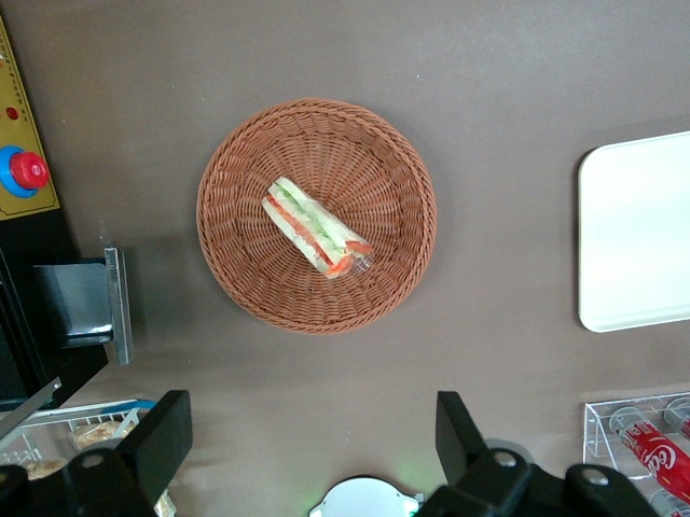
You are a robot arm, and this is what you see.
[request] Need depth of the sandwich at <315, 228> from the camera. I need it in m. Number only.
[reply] 0.469
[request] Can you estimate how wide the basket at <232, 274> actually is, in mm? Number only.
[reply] 291
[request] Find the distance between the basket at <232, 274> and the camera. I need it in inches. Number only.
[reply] 21.5
